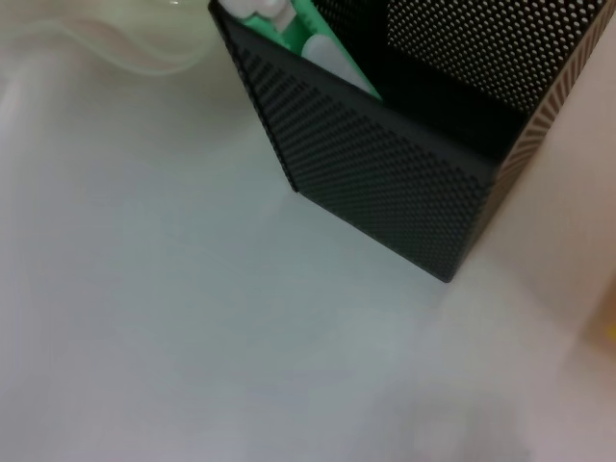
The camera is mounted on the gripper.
Prompt: The surface at column 39, row 280 — depth (millimeters)? Just the number.
Response: 236

Prompt: How far away does the surface at column 388, row 298 sit from the point where this was shot (millimeters)? Just the number.
Response: 213

Prompt: The surface at column 19, row 364: less than 90 millimeters from camera?
Response: nope

Prompt: How far off is the surface at column 171, row 157 from whoever took this picture (millimeters)? Just the number.
Response: 245

Prompt: Tell me the distance between the camera and the surface at column 4, row 117. In millimeters, please. Just the number.
Response: 263

Prompt: Need depth of the surface at column 524, row 203 from the camera. In millimeters, please. Just the number.
Response: 217

Prompt: depth from camera for the surface at column 211, row 162
In millimeters, please. Just the number.
Response: 242

